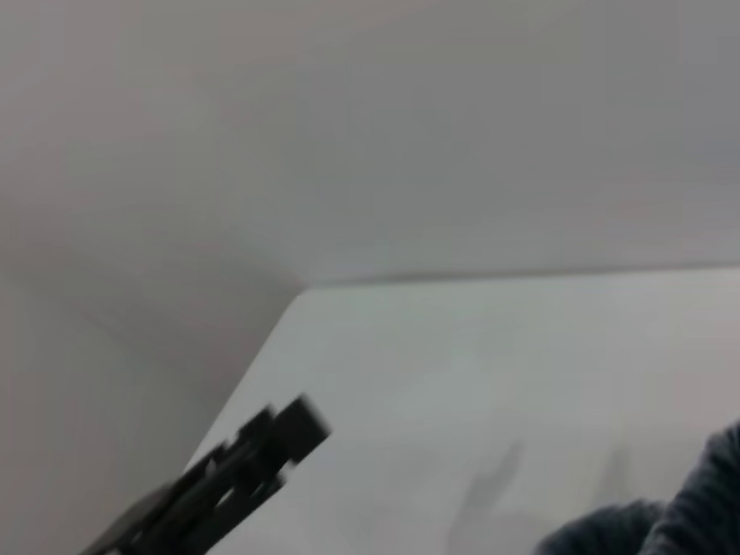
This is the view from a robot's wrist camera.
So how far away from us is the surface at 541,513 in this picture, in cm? 37.7 centimetres
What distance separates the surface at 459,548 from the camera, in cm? 39.9 centimetres
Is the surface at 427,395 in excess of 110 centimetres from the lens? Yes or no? no
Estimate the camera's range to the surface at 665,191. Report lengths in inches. 13.9 inches
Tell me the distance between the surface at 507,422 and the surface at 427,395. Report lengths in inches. 3.1 inches
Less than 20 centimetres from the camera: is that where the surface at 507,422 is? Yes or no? no
